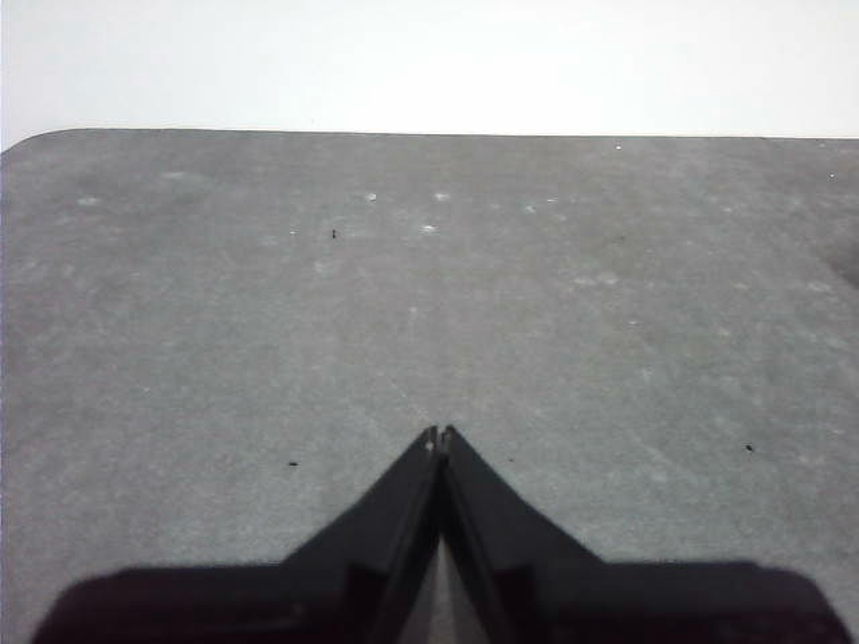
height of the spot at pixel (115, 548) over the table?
0.0 centimetres
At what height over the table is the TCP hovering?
11.6 centimetres
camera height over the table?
21.1 centimetres
